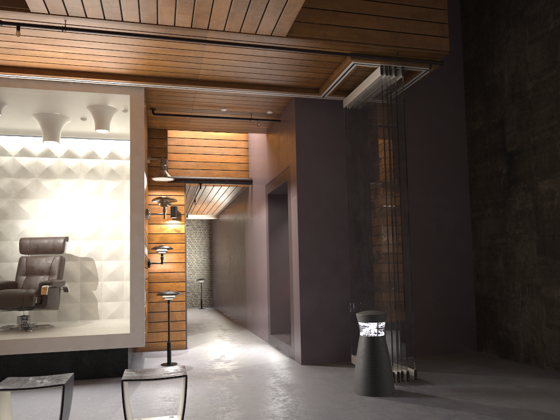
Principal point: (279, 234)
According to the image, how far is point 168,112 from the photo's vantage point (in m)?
6.09

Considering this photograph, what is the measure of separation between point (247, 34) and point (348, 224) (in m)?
2.31

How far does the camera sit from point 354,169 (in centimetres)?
526

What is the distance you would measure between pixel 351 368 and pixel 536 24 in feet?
13.4

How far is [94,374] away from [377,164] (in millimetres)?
3540

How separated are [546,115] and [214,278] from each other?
10.3 m

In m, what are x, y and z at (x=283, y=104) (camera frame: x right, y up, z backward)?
(0.04, 1.57, -5.86)

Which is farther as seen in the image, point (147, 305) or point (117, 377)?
point (147, 305)

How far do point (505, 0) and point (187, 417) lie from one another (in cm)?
547

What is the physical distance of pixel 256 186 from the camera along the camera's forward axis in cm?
788

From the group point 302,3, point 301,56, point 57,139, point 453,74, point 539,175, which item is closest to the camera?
point 302,3

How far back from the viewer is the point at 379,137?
4657mm

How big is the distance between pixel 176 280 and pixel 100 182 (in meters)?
1.67

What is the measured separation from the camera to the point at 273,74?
195 inches

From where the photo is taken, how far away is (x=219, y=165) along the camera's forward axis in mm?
8383

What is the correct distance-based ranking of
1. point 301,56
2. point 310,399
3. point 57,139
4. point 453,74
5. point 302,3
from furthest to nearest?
point 453,74 > point 57,139 > point 301,56 > point 310,399 > point 302,3

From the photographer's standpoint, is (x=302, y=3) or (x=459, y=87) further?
(x=459, y=87)

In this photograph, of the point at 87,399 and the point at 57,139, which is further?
the point at 57,139

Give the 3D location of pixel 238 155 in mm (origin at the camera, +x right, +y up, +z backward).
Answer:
(-732, 1385, -8473)

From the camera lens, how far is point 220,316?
37.3 ft

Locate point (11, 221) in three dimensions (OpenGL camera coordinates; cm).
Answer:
(-344, 17, -621)

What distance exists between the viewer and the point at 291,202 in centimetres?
580

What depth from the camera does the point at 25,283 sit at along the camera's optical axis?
573 centimetres
